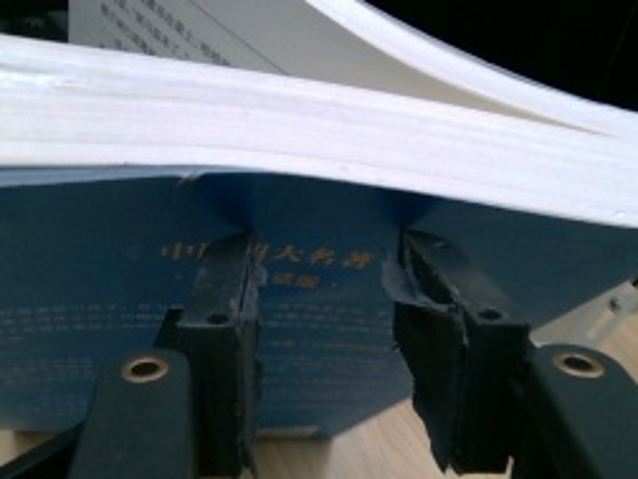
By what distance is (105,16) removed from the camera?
19.5 cm

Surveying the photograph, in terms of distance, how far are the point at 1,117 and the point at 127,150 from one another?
0.03 meters

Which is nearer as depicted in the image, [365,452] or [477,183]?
[477,183]

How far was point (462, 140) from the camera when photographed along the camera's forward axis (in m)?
0.10

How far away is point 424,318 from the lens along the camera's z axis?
0.09 m

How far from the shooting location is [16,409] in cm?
21.2

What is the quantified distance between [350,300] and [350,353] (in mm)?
46

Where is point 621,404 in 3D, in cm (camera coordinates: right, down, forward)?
(3.4, 1.8, 6.4)

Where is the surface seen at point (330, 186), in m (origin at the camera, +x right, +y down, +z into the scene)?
(0.002, -0.009, 0.089)

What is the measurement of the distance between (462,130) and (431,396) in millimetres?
48

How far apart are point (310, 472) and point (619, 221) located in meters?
0.22

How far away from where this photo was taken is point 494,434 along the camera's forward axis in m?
0.08

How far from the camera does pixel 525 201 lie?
10.0 cm

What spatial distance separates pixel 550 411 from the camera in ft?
0.21

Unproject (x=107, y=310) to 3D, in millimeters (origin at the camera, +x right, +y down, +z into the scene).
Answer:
(-53, 18, 134)

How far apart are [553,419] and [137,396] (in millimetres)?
47

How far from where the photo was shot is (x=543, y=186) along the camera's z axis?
10.4 cm

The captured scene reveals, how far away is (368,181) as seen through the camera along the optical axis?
3.52 inches

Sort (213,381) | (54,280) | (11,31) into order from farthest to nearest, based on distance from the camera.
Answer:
(11,31) → (54,280) → (213,381)

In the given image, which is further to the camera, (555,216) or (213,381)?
(555,216)

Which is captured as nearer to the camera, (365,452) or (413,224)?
(413,224)

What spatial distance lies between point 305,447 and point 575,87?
1456 millimetres

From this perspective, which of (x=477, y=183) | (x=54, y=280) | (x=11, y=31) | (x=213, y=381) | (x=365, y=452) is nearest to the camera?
(x=213, y=381)
